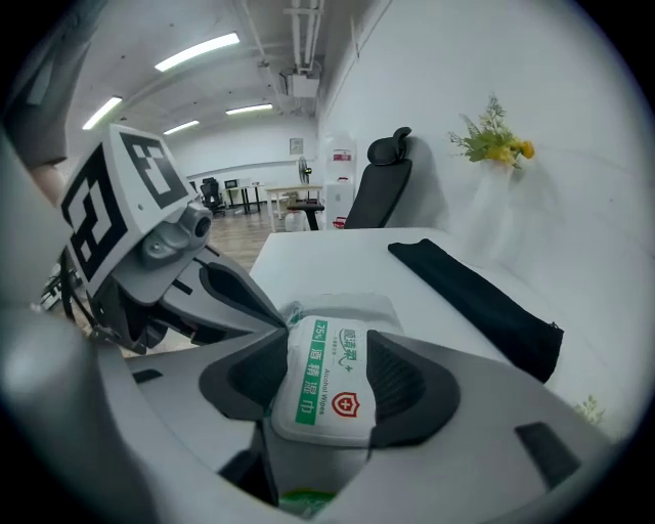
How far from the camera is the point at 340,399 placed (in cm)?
7.4

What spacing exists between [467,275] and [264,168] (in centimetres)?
589.4

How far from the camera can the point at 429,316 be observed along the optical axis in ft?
0.605

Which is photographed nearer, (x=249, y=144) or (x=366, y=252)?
(x=366, y=252)

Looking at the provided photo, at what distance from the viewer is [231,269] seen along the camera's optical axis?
0.451ft

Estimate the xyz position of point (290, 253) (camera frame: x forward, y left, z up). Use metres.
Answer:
(0.347, 0.088, 0.011)

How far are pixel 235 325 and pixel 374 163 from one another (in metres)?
0.987

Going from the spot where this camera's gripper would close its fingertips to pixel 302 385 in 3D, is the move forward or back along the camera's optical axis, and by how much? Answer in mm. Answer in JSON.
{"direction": "back", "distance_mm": 25}

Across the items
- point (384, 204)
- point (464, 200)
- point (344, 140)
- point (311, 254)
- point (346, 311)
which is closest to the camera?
point (346, 311)

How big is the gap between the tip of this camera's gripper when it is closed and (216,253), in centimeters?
12.3

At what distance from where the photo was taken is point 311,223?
43.24 inches

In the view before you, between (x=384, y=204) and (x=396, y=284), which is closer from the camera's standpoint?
(x=396, y=284)

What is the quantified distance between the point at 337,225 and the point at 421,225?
900mm

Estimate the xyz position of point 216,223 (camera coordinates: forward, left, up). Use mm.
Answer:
(3582, 3011, 926)

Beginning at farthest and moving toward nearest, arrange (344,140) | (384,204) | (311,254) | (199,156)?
(199,156) → (344,140) → (384,204) → (311,254)

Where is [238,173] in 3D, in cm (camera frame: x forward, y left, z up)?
(454.9, 311.2, 293.8)

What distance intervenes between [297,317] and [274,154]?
583.2cm

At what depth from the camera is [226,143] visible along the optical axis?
396.7 cm

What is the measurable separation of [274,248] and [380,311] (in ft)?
0.990

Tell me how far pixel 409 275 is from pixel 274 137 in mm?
5885

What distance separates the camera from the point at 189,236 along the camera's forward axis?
90 millimetres

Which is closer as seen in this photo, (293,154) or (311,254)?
(311,254)

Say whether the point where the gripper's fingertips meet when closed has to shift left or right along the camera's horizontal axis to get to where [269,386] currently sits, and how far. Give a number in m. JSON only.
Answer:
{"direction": "left", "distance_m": 0.026}

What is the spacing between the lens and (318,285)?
24.9cm

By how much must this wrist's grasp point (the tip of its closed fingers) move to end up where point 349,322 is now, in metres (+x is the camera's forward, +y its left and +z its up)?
(0.023, -0.025, -0.004)

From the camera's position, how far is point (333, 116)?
2.045 meters

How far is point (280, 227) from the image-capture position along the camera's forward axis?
3.061 metres
